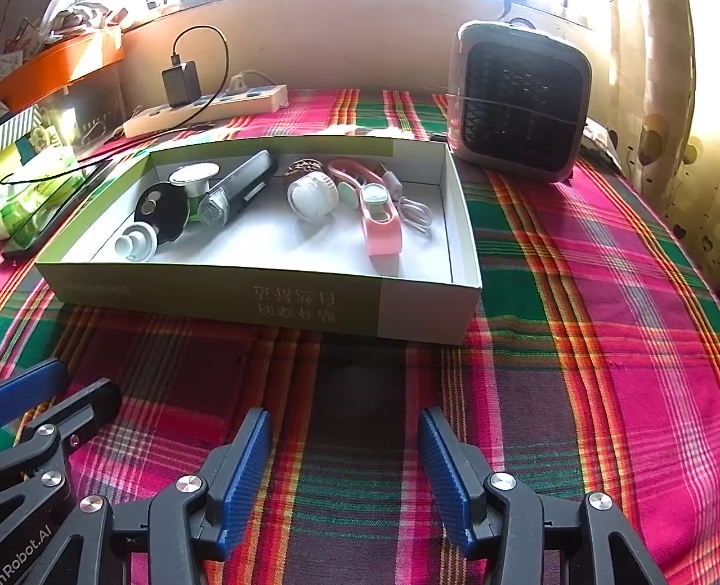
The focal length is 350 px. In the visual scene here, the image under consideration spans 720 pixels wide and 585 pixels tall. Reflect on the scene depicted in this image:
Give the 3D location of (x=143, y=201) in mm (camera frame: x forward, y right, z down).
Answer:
(195, -143, -65)

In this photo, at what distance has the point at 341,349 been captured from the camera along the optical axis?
14.7 centimetres

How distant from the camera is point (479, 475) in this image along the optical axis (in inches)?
2.99

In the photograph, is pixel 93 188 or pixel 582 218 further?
pixel 93 188

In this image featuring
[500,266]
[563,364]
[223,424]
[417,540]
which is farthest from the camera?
[500,266]

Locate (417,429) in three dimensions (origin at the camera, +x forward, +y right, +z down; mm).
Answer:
(121, 22, 51)

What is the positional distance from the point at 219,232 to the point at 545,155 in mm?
254

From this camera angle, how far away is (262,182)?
0.734ft

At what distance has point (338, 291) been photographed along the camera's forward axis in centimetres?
13.0

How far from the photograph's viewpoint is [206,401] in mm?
128

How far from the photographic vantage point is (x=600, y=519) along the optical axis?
52mm

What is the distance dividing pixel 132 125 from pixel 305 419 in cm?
53.1

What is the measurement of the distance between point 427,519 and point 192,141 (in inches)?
16.34

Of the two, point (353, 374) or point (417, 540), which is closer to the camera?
point (417, 540)

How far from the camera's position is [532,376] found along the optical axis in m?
0.137

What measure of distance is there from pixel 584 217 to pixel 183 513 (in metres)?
0.309

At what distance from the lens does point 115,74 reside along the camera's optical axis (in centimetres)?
43.6
